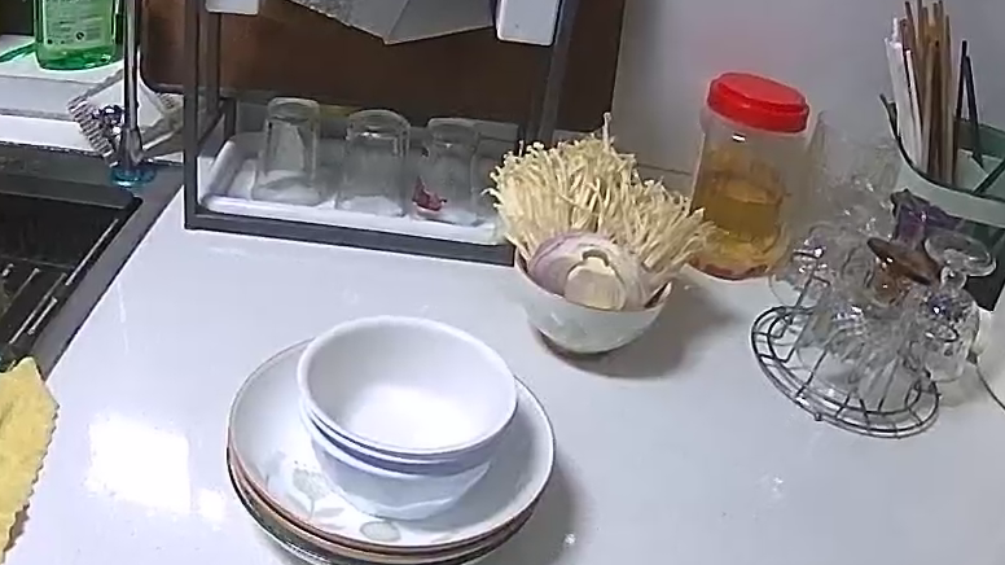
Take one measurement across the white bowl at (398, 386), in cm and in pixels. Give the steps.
Physical size ≈ 12.0 cm
Edge pixels: (299, 390), (516, 390)
Size in pixels = 516 − 299 = 217 px
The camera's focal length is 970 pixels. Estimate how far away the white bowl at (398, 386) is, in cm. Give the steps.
Distance = focal length × physical size ÷ size in pixels = 970 × 12.0 ÷ 217 = 53.6 cm
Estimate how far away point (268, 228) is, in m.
0.80
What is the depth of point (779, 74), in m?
0.84
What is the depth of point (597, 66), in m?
0.80
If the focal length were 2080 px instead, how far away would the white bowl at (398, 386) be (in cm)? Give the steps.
Distance = focal length × physical size ÷ size in pixels = 2080 × 12.0 ÷ 217 = 115.0 cm
